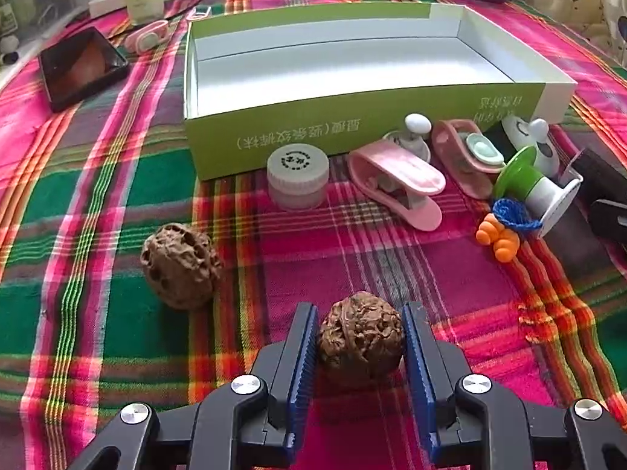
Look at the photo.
Operator: If this were one lens of a stereo pair, which would show the smaller disparity between left and right images: the dark phone or the orange-and-blue toy?
Robot: The dark phone
Operator: If an object at the centre and the dark phone were listed from right to left, would the dark phone be listed before or after the centre object?
Robot: After
Operator: If the photo were rotated 180 degrees, would the orange-and-blue toy be to the right or left of the brown walnut?
Robot: Left
Operator: A robot must reject the incorrect claim about distance to the camera. Which does it reject: the brown walnut is nearer or the dark phone is nearer?
Robot: The dark phone is nearer
Operator: If the dark phone is towed to the right on screen, is it being pulled toward the brown walnut?
Robot: Yes
